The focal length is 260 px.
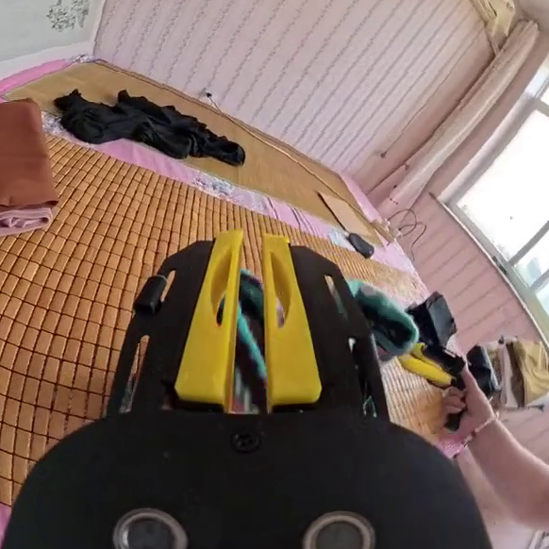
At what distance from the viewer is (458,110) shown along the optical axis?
61.19 inches

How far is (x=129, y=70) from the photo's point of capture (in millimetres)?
1115

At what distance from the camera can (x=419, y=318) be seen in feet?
2.995

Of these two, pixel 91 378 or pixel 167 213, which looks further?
pixel 167 213

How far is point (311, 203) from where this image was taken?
1208 millimetres

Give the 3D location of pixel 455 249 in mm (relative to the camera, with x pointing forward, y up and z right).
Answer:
(1720, 140, 1344)

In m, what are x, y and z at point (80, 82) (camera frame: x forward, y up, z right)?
(0.739, 0.793, -0.834)

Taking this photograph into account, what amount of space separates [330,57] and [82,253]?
172.2 cm

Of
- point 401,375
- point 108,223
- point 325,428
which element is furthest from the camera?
point 401,375

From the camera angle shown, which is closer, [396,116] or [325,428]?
[325,428]

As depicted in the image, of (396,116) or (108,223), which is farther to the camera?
(396,116)

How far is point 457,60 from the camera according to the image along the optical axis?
1297 millimetres

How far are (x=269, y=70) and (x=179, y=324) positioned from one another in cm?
174.0

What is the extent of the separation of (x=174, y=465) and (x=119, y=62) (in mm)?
1855

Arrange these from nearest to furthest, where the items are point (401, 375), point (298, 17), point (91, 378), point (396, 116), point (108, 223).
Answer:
point (91, 378), point (108, 223), point (401, 375), point (298, 17), point (396, 116)

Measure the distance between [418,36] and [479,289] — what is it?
5.804ft

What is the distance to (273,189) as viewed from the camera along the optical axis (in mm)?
1071

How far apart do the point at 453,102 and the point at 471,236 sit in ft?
3.600

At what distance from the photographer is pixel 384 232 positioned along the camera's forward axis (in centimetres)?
151.1

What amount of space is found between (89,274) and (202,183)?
0.512 m

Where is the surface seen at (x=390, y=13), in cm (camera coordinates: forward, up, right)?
(104.7, 158.5, 78.2)

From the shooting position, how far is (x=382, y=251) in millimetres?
1343

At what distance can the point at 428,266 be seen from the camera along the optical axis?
1869 mm
